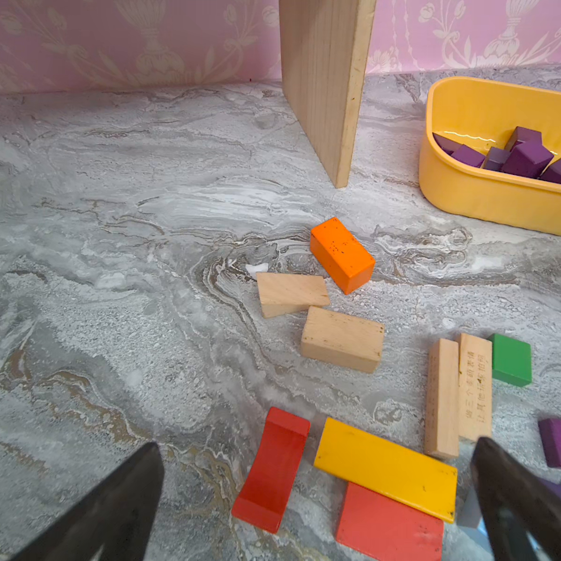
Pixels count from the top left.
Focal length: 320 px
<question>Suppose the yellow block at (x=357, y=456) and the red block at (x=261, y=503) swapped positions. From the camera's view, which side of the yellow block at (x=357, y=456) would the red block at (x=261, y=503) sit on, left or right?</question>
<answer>right</answer>
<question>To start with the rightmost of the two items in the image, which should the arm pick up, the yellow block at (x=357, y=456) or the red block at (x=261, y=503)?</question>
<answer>the yellow block</answer>
